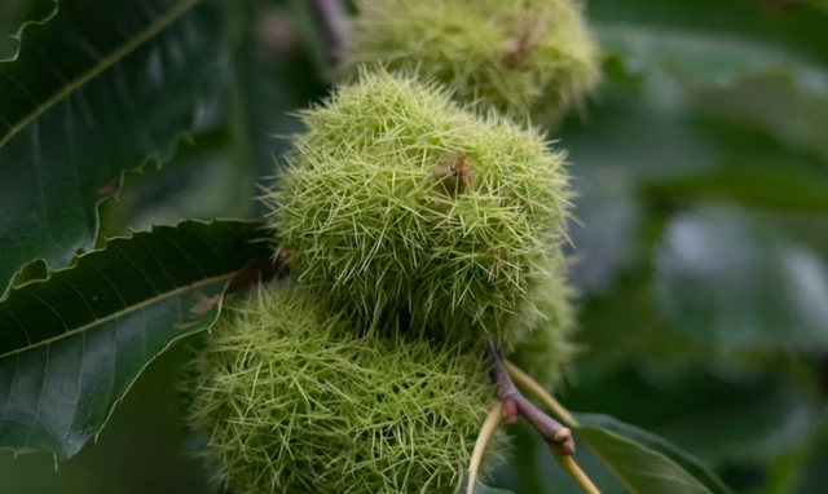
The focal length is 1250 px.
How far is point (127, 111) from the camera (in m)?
0.299
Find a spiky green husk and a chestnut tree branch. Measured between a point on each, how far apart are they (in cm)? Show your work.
Spiky green husk: pixel (409, 208), depth ≈ 24.4 cm
Chestnut tree branch: pixel (528, 410), depth ≈ 26.1 cm
Difference across the image ≈ 4.9 cm
Depth difference = 26.1 - 24.4 = 1.7 cm
Total distance = sqrt(difference across the image^2 + depth difference^2) = sqrt(4.9^2 + 1.7^2) = 5.2 cm
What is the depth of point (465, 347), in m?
0.263
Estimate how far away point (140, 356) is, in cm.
25.6
